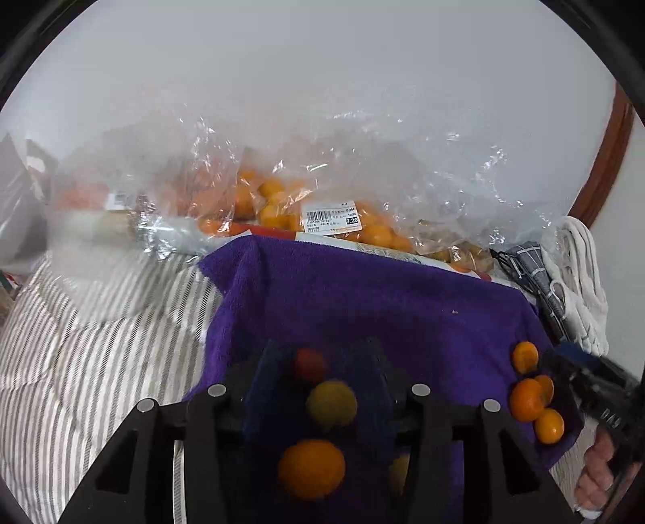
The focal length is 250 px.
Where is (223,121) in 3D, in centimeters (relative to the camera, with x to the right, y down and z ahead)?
(-11.0, -18.1, 22.8)

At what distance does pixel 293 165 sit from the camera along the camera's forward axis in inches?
8.85

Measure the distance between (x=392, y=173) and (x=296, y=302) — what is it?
192 mm

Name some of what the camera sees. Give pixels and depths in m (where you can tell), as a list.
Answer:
- white wall (323,61)
- larger orange fruit (311,468): 0.084 m
- small red fruit (308,365): 0.132 m
- yellow-green fruit (331,404): 0.115 m
- price label (331,221): 0.242 m

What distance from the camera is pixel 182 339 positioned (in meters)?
0.14

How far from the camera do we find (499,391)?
0.16 m

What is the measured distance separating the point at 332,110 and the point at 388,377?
27.8cm

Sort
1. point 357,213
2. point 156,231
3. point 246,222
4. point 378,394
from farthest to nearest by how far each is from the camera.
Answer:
point 357,213 → point 246,222 → point 156,231 → point 378,394

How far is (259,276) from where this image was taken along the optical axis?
16.0 cm

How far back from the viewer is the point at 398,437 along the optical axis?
6.3 cm

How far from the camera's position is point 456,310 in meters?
0.23

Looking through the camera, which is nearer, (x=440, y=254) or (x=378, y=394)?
(x=378, y=394)

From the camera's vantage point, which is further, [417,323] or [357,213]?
[357,213]

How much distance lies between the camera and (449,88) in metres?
0.21

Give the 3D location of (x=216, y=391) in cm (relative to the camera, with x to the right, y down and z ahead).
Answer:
(-3.5, 3.8, 7.3)

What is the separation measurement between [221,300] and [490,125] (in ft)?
1.34

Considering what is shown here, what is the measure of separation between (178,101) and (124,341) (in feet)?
0.88

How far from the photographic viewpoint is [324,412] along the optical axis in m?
0.11
